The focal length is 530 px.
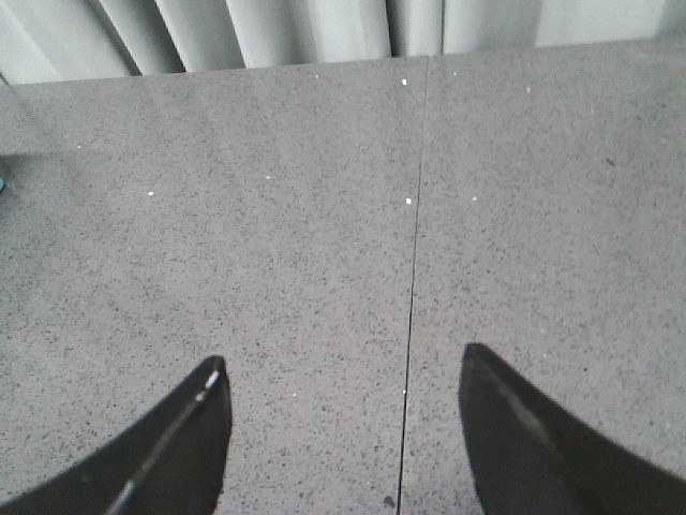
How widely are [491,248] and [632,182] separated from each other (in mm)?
138

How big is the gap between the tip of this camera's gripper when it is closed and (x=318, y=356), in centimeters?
28.6

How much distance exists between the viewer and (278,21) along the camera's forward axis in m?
0.635

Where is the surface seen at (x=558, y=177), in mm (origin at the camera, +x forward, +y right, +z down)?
(470, 194, -60)

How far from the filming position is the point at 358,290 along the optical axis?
0.430 meters

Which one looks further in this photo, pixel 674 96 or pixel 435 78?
pixel 435 78

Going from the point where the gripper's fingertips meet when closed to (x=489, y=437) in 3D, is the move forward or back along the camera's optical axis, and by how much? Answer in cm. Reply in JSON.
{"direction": "back", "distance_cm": 2.1}

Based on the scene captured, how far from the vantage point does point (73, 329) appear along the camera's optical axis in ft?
1.485

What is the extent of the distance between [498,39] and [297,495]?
53.1 centimetres

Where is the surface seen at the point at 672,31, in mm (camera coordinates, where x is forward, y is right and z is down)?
(576, 361, -231)

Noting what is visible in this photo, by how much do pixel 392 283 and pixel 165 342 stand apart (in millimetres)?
190

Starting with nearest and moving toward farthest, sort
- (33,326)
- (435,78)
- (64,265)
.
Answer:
(33,326) → (64,265) → (435,78)

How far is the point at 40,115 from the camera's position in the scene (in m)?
0.679

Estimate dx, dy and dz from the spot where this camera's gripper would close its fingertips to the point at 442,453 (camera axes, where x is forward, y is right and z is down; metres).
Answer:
(0.224, 0.063, 0.101)

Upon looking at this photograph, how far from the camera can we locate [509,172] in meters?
0.485

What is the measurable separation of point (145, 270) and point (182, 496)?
1.408 feet

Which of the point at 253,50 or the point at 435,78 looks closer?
the point at 435,78

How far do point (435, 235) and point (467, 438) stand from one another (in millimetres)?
352

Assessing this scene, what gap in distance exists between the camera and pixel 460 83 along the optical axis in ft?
1.899

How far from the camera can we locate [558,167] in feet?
1.567

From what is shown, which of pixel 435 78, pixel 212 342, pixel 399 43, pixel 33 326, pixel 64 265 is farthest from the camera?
pixel 399 43

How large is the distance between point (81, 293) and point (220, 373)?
43.0cm

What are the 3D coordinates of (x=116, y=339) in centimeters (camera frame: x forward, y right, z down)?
(43.9, -18.4, 7.8)

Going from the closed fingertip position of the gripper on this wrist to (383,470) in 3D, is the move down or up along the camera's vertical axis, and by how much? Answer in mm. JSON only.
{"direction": "down", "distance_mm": 112}

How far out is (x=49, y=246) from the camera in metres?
0.524

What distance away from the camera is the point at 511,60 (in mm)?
588

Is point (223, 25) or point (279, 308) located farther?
point (223, 25)
